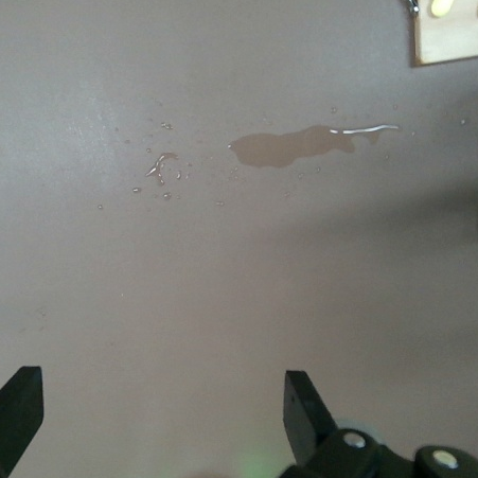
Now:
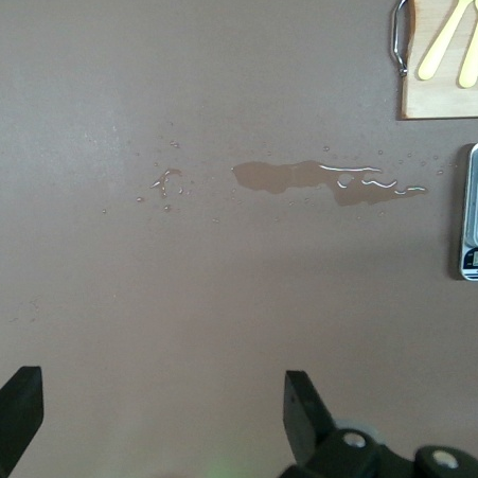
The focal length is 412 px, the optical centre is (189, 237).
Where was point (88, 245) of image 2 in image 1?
[88, 244]
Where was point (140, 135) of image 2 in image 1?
[127, 120]
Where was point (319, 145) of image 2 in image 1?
[325, 107]
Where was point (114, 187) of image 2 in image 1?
[108, 179]
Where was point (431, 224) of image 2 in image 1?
[460, 180]
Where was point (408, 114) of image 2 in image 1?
[424, 59]
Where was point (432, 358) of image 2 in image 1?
[473, 326]
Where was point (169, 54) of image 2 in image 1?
[147, 27]
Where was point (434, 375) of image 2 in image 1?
[476, 344]
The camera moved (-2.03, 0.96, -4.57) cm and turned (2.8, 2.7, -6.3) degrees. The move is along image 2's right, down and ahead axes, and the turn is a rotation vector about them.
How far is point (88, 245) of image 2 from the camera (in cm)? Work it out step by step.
Match in image 1: (88, 244)
Lens distortion: small
Corrected for the turn = (88, 244) rotated by (-2.8, -2.7, 6.3) degrees = (66, 252)
Parallax in x = 66 − 88 = -22 px
Pixels from centre = 66 − 189 = -123 px
Depth = (focal length × move right − pixels from centre × move ahead) ÷ parallax = (412 × (-2.03) − (-123) × (-4.57)) ÷ (-22) = (-836.36 − 562.11) ÷ (-22) = -1398.47 ÷ (-22) = 63.6 cm
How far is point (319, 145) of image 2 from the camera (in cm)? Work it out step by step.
Match in image 1: (325, 107)
Lens distortion: small
Corrected for the turn = (325, 107) rotated by (-2.8, -2.7, 6.3) degrees = (314, 145)
Parallax in x = 314 − 319 = -5 px, too small to triangulate
Estimated depth ≈ 59.7 cm
